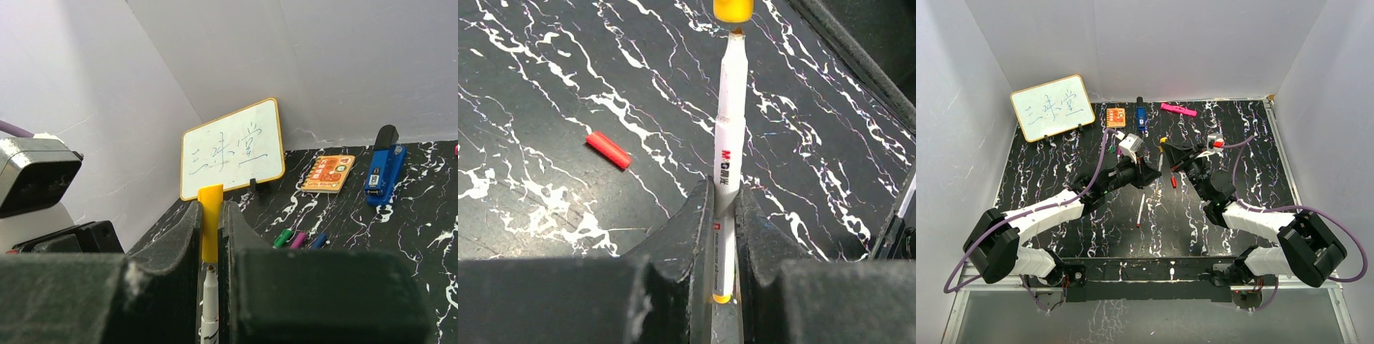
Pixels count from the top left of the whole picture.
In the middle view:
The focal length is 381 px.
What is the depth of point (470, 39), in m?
0.314
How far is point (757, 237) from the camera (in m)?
0.093
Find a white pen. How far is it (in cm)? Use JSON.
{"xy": [727, 153], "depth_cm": 12.8}
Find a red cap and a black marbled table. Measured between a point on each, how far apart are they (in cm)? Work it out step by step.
Red cap: at (609, 150), depth ≈ 32.4 cm
Black marbled table: at (524, 28), depth ≈ 34.0 cm
Gap across the image ≈ 13.8 cm
Depth gap = 34.0 - 32.4 = 1.6 cm
Distance = sqrt(gap across the image^2 + depth gap^2) = sqrt(13.8^2 + 1.6^2) = 13.9 cm
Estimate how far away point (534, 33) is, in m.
0.344
